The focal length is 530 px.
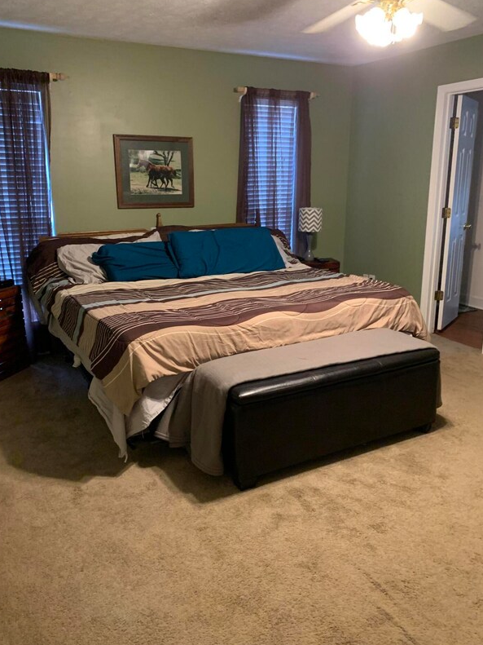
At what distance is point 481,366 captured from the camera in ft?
13.1

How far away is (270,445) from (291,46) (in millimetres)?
3446

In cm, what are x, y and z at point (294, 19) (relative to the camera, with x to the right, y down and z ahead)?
(35, -203, 358)

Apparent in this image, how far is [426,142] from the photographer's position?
4.58 metres

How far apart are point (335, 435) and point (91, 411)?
5.12 feet

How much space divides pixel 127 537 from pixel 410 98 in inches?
168

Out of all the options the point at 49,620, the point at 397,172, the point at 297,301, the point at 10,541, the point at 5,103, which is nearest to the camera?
the point at 49,620

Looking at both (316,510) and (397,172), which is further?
(397,172)

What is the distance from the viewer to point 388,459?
2.72 m

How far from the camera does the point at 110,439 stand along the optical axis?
295 centimetres

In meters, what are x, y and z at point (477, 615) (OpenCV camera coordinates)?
(0.78, 0.96, 1.75)

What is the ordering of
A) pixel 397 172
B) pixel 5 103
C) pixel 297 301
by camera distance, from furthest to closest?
pixel 397 172 > pixel 5 103 > pixel 297 301

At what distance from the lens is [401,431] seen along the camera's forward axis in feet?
9.43

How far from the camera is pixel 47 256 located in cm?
393

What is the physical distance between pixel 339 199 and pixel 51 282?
3.08 meters

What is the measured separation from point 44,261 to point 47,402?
3.61 feet

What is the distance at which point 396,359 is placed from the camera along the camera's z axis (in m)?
2.74

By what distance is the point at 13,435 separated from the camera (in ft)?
9.79

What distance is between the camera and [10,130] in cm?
390

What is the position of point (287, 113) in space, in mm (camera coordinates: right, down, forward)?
(424, -1938, 4950)

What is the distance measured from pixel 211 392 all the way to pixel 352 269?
3504 millimetres

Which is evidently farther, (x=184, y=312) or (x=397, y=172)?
(x=397, y=172)
